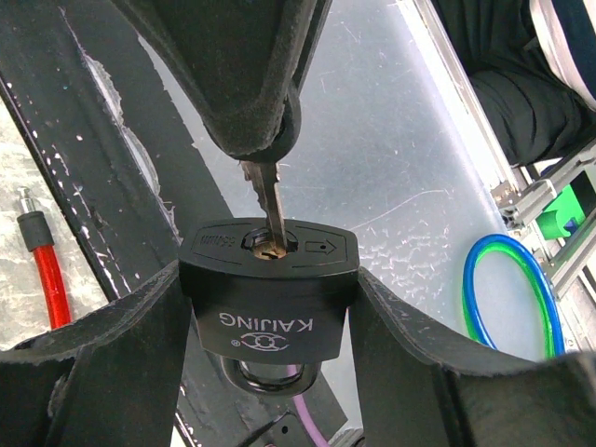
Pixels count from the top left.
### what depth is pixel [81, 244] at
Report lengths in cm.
30.1 cm

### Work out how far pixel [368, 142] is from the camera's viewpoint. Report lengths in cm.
47.8 cm

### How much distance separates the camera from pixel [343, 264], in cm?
12.2 cm

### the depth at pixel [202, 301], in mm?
129 mm

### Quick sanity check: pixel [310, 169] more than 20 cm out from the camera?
yes

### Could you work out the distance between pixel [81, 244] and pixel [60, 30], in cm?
17.6 cm

